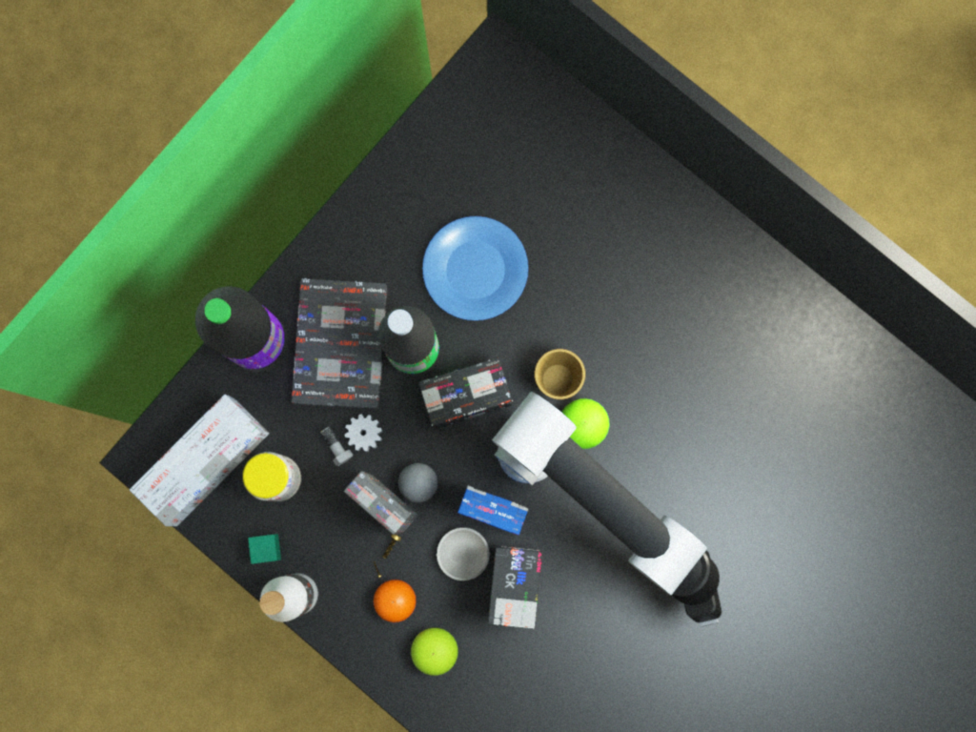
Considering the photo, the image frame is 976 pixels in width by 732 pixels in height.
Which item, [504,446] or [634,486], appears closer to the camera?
[504,446]

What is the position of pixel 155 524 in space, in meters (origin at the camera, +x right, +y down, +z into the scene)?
(-0.693, 0.331, 2.913)

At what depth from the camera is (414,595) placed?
1.994 metres

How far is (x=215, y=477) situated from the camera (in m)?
1.991

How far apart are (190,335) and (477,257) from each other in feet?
2.742

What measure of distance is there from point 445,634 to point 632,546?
1.288 ft

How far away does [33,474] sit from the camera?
292.7cm

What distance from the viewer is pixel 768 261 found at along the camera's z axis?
2.078 meters

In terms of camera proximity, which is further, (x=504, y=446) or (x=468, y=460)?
(x=468, y=460)

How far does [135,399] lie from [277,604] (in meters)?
1.011

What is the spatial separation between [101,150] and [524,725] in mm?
1656

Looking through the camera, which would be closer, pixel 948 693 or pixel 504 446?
pixel 504 446

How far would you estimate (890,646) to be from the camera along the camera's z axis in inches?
79.28

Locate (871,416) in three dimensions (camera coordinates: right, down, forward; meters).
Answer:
(0.563, 0.075, 2.051)

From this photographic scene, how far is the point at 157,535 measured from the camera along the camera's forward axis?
9.550 feet

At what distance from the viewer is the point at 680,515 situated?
2037mm

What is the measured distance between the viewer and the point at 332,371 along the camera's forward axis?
2.046 m
